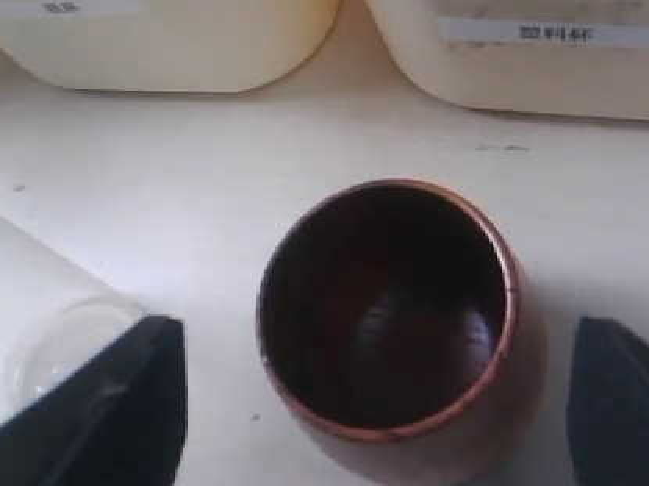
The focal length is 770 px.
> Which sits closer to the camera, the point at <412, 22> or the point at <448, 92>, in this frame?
the point at <412, 22>
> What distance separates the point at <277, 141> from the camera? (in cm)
31.0 centimetres
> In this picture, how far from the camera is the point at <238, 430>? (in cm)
26.8 centimetres
